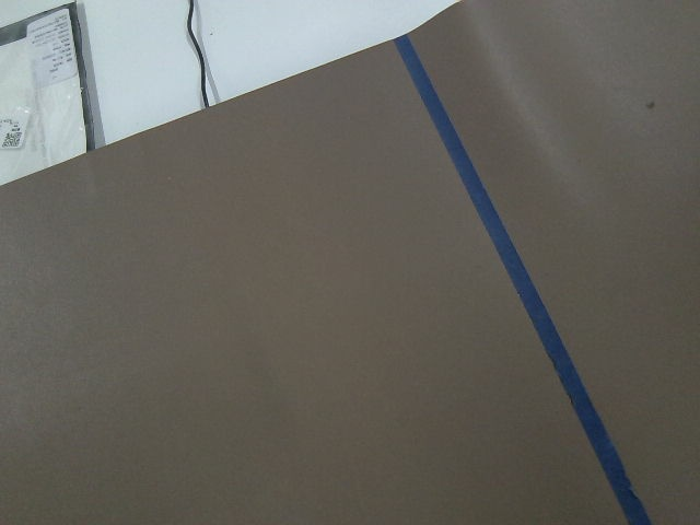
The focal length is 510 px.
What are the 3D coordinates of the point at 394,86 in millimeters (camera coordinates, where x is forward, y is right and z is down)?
(343, 29, -120)

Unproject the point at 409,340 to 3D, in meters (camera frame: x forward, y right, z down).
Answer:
(0.290, 0.034, 0.043)

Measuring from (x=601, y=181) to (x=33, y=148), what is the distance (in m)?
0.487

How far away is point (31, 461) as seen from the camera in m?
0.293

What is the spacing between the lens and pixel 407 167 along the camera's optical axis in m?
0.323

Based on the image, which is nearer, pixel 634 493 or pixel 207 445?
pixel 634 493

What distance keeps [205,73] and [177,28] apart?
6.6cm

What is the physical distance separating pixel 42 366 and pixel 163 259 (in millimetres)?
96

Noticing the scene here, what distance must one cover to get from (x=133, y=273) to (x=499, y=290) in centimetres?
22.5

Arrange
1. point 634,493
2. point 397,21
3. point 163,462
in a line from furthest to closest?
point 397,21 → point 163,462 → point 634,493

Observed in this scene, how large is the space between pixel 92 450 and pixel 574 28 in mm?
402

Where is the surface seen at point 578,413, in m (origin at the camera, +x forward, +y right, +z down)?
(0.267, 0.120, 0.078)

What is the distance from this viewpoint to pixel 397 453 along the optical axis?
27.2 cm

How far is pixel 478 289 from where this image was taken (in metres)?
0.294

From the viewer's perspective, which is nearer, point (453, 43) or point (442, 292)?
point (442, 292)

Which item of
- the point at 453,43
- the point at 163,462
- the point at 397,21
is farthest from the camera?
the point at 397,21

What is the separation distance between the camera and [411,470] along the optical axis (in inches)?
10.57

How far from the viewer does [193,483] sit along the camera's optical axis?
279 millimetres

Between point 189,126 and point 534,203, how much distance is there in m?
0.234

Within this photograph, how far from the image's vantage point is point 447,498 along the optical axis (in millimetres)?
262

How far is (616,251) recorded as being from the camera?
0.291m

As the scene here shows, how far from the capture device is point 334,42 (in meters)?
0.477

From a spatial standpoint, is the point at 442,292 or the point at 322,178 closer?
the point at 442,292
